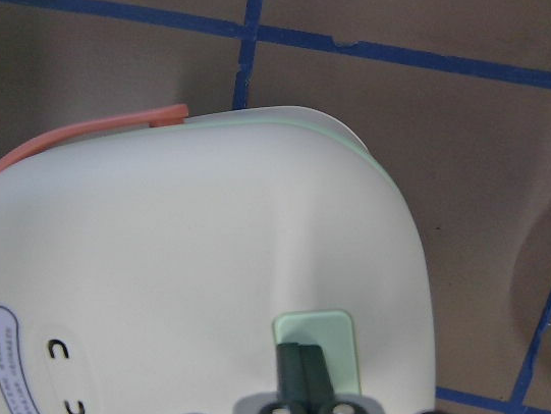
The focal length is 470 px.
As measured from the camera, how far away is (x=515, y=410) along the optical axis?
36.3 centimetres

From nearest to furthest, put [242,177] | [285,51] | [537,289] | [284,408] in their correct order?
[284,408], [242,177], [285,51], [537,289]

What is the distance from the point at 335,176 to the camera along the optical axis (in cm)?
15.4

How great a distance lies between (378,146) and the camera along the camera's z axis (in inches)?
12.56

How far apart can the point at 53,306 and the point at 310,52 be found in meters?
0.22

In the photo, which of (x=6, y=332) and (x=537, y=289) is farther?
(x=537, y=289)

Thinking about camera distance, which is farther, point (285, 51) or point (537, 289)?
point (537, 289)

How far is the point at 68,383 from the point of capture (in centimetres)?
17.2

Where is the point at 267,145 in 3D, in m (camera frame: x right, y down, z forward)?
(-0.003, -0.021, 0.157)

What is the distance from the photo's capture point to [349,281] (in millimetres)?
154

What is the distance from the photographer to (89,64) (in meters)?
0.33

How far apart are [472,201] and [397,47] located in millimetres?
115

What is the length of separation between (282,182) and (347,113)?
17.9 centimetres

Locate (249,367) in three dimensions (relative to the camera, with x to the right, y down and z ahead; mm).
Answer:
(-9, 55, 162)

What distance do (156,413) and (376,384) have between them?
0.261 ft

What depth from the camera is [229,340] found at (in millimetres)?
160

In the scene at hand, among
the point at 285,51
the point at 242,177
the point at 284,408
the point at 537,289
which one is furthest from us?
the point at 537,289

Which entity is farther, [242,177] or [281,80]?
[281,80]

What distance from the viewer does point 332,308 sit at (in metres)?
0.15

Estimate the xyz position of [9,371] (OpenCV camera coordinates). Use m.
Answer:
(-0.099, 0.061, 0.174)

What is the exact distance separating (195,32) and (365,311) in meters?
0.23

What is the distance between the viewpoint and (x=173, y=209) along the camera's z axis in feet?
0.50

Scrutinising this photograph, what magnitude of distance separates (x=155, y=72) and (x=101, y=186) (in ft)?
0.62
